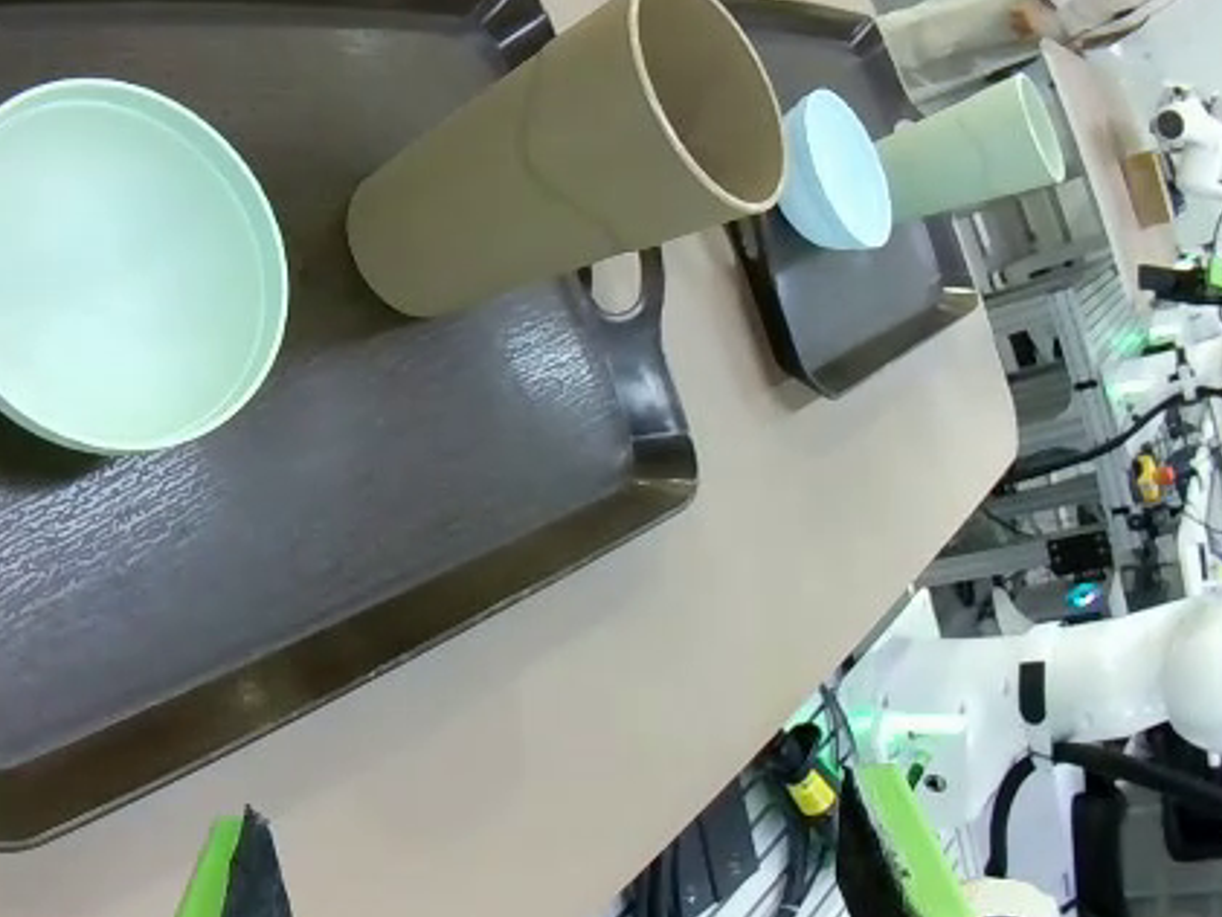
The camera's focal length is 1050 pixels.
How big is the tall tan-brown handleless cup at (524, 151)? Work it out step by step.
Actual span ≈ 17.9 cm
Opposite edges: (348, 209), (765, 73)
Span in pixels = √((765 - 348)² + (209 - 73)²) = 439 px
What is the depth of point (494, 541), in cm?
47.4
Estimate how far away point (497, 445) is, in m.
0.496
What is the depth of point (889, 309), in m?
0.833
